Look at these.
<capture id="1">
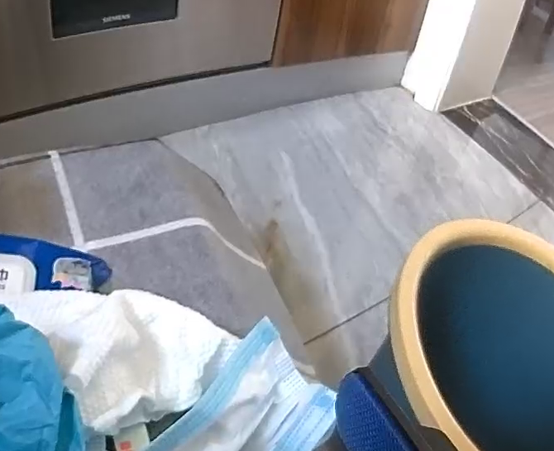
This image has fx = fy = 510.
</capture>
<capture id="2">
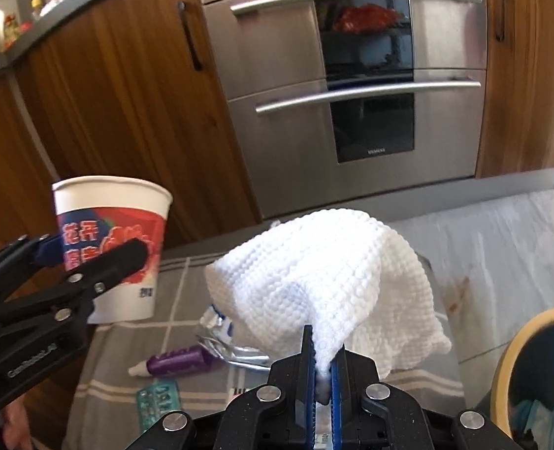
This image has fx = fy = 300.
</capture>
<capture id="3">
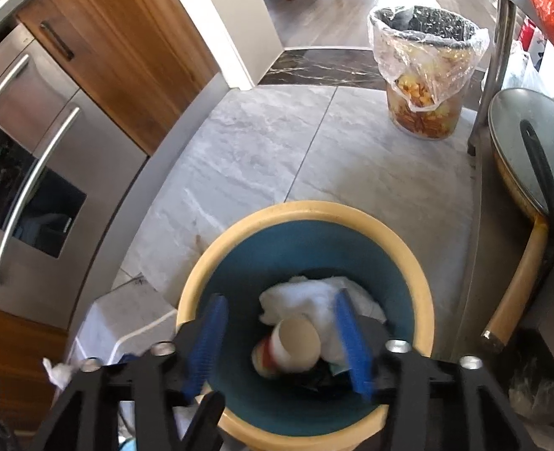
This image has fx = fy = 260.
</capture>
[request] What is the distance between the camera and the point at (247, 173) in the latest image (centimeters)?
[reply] 68.1 centimeters
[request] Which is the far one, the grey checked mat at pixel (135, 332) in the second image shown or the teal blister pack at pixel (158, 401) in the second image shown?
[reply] The grey checked mat
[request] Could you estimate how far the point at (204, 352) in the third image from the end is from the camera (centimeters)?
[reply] 27.8 centimeters
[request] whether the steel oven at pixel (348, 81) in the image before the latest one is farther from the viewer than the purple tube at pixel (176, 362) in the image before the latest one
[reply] Yep
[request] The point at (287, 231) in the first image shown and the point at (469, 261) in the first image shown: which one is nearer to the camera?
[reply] The point at (469, 261) in the first image shown
